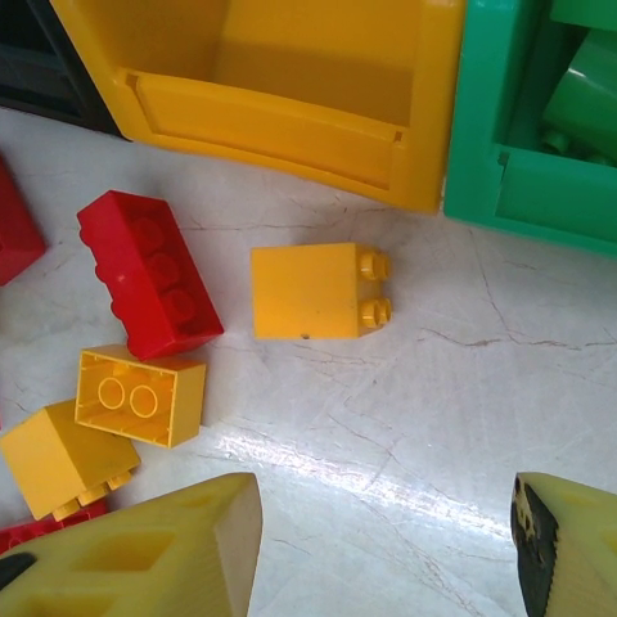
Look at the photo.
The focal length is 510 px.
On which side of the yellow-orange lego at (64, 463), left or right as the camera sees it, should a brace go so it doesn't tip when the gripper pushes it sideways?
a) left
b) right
a
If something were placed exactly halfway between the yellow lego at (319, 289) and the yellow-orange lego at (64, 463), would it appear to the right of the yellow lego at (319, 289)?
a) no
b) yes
a
